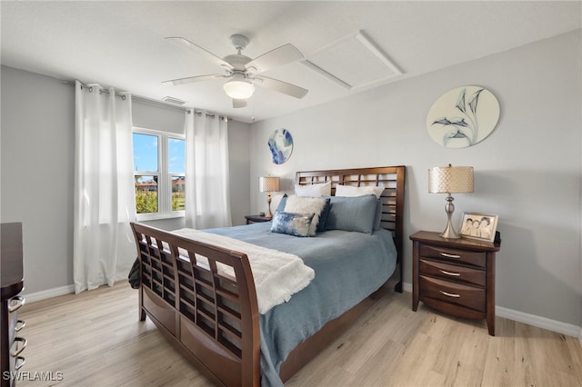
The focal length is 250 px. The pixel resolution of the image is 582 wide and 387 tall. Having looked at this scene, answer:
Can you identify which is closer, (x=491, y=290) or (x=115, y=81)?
(x=491, y=290)

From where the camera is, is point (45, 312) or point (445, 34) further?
point (45, 312)

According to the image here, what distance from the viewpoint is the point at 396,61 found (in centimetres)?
253

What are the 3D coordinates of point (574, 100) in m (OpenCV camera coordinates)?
(2.31, -0.76, 2.07)

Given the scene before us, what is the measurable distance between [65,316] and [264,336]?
7.71 ft

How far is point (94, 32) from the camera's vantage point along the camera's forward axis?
6.63 feet

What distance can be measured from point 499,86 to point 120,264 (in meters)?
4.73

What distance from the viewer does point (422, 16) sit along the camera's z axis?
1.87 meters

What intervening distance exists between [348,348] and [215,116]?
381cm

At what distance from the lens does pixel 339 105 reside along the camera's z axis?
3568 millimetres

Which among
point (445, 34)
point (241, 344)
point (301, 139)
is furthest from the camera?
point (301, 139)

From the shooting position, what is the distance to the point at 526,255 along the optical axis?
7.48 ft

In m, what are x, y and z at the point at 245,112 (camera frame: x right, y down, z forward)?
(-0.75, -1.36, 4.23)

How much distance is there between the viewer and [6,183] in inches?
103

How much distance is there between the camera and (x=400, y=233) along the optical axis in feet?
9.65

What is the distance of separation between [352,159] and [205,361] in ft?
9.12

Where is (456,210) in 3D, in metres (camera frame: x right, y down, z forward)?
(1.72, 0.17, 2.63)

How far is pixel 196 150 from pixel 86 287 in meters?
2.30

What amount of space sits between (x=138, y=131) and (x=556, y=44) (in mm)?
4658

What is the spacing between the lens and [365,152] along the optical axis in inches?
131

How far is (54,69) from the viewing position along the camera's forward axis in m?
2.67

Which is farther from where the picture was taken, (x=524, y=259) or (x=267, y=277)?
(x=524, y=259)

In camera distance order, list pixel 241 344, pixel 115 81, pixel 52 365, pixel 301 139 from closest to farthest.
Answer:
pixel 241 344 < pixel 52 365 < pixel 115 81 < pixel 301 139
